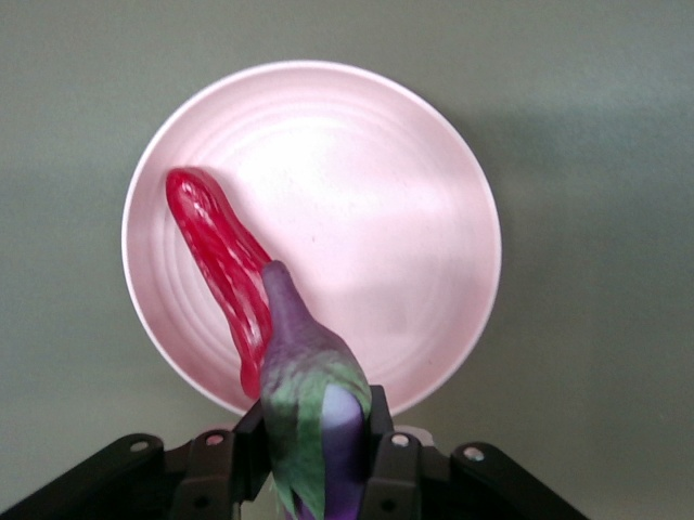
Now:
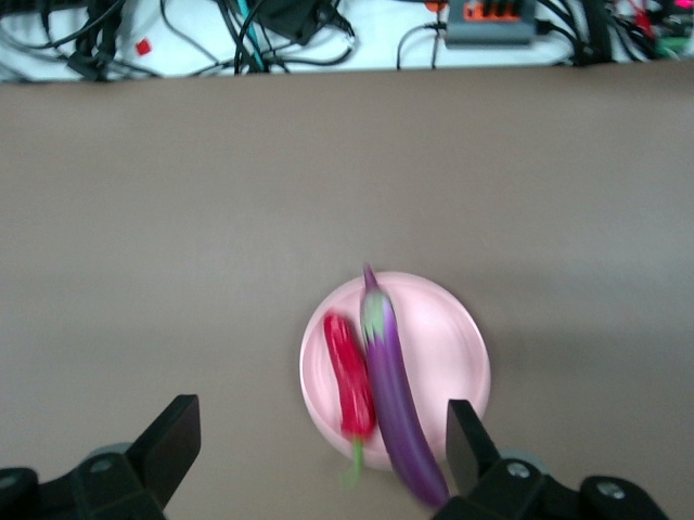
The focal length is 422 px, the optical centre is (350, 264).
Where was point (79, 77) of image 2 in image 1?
out of view
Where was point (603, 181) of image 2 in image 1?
out of view
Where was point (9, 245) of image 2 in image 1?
out of view
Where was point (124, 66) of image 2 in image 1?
out of view
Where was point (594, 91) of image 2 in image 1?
out of view
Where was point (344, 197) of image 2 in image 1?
out of view
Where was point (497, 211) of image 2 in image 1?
out of view
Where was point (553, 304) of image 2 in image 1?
[631, 103]
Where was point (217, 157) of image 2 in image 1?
out of view
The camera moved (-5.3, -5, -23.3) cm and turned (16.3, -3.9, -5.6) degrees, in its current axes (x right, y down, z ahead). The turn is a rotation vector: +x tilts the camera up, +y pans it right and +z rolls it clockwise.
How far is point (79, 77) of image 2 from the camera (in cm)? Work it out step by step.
Same point in image 1: out of view, so can't triangulate
Estimated depth ≈ 53.1 cm
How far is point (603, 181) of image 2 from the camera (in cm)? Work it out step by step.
Same point in image 1: out of view, so can't triangulate
Estimated depth ≈ 45.0 cm
